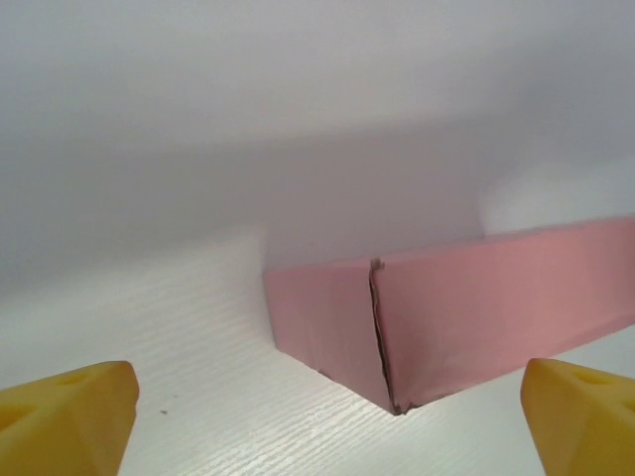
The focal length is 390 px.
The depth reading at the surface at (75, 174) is 164 mm.
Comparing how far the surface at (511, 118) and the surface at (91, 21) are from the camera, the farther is the surface at (511, 118).
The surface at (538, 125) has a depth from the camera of 287 mm.
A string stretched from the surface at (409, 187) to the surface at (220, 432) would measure 166 mm.
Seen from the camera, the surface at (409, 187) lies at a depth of 235 mm.
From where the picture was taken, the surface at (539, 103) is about 289 mm away.
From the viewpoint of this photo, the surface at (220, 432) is 179 mm away.
